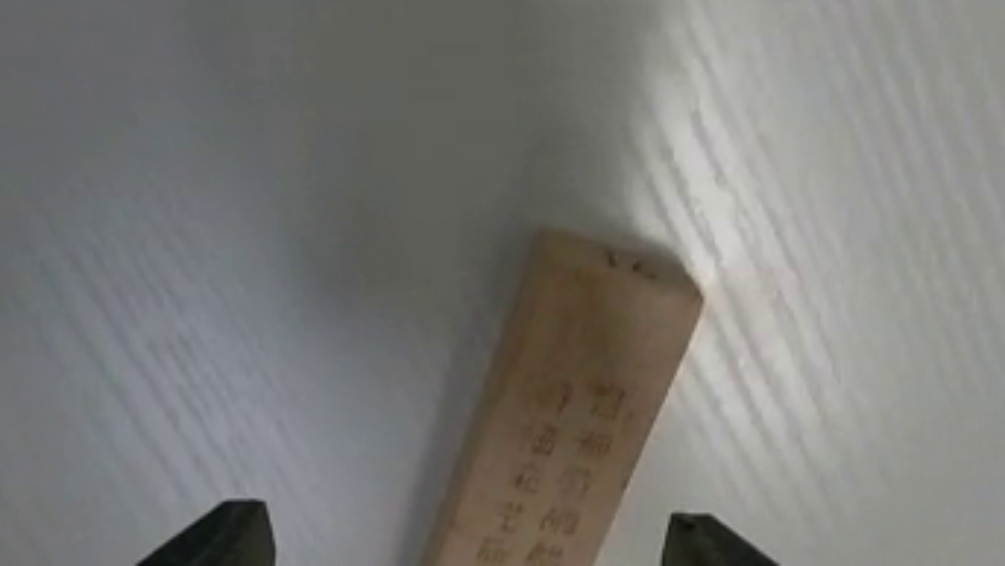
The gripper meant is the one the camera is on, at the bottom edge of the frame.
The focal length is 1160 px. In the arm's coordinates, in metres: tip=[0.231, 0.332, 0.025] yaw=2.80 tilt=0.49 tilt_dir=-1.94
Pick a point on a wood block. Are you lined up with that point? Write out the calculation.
Wood block: at (605, 318)
Going straight down, the gripper lands at: (454, 437)
Error right in the image ≈ 0.021 m
Error up in the image ≈ 0.020 m
Image right, in the arm's axes = (cos(yaw), sin(yaw)) = (cos(2.80), sin(2.80)) = (-0.942, 0.335)
Image up, in the arm's axes = (-sin(yaw), cos(yaw)) = (-0.335, -0.942)
Move = error right · image right + error up · image up = 0.021 · (-0.942, 0.335) + 0.020 · (-0.335, -0.942) = (-0.026, -0.012) m
Goal = tip + move = (0.231, 0.332) + (-0.026, -0.012) = (0.205, 0.320) m
Distance to move = √((-0.026)² + (-0.012)²) = 0.029 m
Lined up (within 0.02 m)? 0.029 ≥ 0.02, so no
